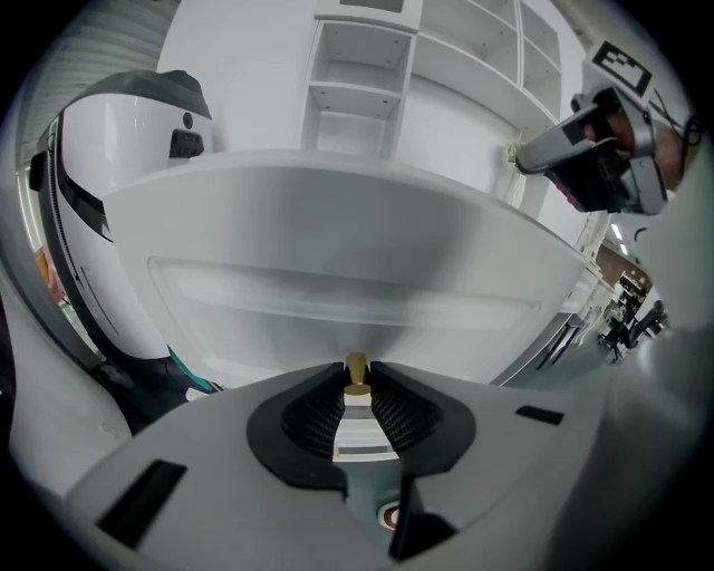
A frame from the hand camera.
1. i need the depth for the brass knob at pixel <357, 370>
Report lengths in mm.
About 108 millimeters
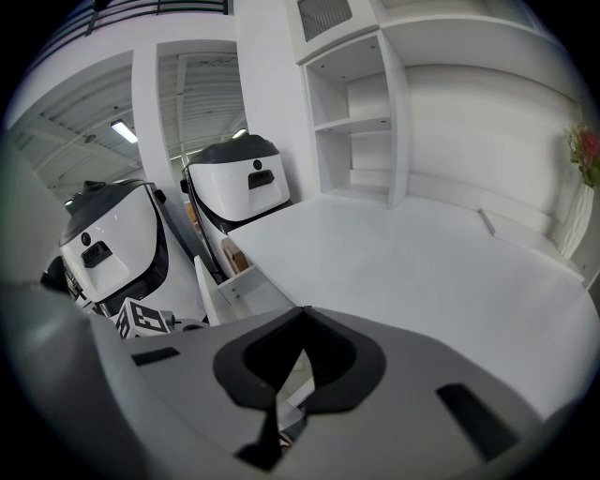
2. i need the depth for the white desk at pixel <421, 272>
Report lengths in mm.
About 163 millimeters
